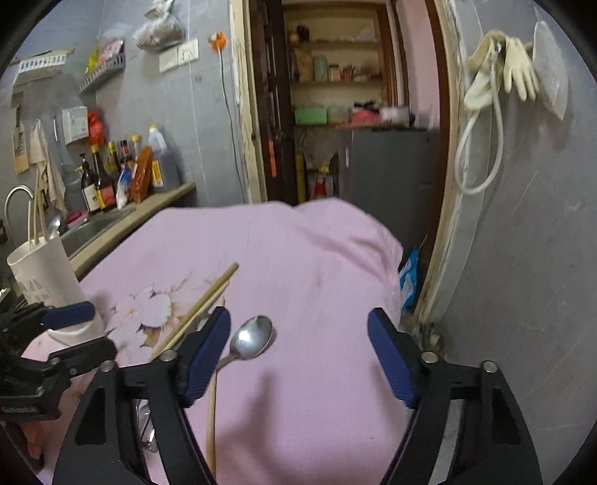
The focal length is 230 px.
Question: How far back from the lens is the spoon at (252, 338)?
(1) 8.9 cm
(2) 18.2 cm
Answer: (2)

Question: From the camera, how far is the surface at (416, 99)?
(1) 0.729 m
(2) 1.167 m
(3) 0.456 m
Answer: (2)

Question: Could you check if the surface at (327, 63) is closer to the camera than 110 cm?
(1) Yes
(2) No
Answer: (2)

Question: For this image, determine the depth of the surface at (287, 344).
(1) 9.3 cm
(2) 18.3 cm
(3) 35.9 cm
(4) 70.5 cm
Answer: (2)

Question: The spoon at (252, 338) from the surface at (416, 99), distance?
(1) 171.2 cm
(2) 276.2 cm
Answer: (1)

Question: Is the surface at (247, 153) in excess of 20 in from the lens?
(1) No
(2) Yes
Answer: (2)

